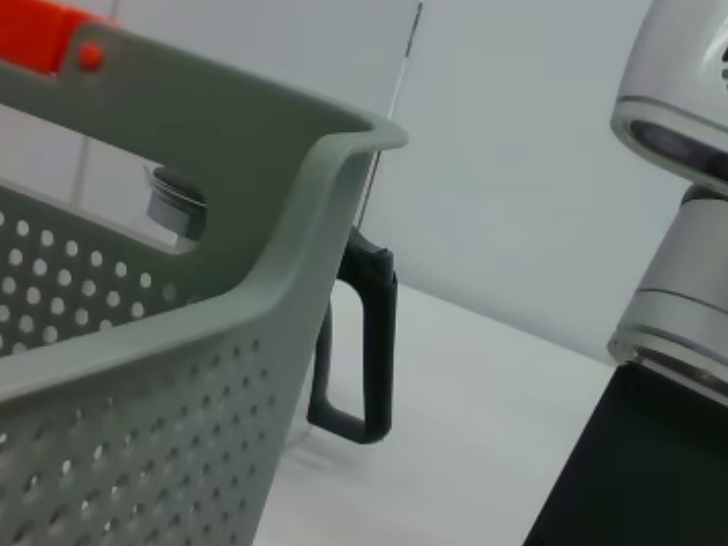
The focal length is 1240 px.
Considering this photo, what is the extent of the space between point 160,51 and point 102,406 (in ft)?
0.586

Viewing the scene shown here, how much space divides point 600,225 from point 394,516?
39.1cm

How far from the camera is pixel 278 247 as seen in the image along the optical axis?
0.947ft

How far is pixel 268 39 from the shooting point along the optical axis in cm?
73.4

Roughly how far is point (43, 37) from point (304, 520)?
0.236 metres

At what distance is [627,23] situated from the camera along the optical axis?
862mm

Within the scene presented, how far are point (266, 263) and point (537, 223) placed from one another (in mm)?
638

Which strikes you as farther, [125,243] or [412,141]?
[412,141]

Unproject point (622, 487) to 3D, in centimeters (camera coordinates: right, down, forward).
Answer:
(6.2, 5.2, 29.8)

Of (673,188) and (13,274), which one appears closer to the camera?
(13,274)

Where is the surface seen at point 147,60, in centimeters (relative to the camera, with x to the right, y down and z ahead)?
(-6.8, -6.7, 39.3)

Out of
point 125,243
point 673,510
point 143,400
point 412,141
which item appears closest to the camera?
point 143,400

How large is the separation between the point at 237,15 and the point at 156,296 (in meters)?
0.333

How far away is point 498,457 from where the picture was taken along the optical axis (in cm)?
66.3

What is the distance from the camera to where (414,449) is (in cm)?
64.2

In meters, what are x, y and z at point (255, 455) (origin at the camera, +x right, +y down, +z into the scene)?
(-0.028, 0.047, 0.323)

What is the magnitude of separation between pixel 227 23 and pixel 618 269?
355mm

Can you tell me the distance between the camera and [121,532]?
0.878 feet

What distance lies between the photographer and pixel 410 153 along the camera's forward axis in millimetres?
932

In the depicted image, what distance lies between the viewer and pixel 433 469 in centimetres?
62.4

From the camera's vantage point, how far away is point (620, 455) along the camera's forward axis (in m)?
0.300

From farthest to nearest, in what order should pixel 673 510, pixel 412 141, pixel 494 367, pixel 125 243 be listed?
pixel 412 141 > pixel 494 367 > pixel 125 243 > pixel 673 510

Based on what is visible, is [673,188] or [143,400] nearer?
[143,400]
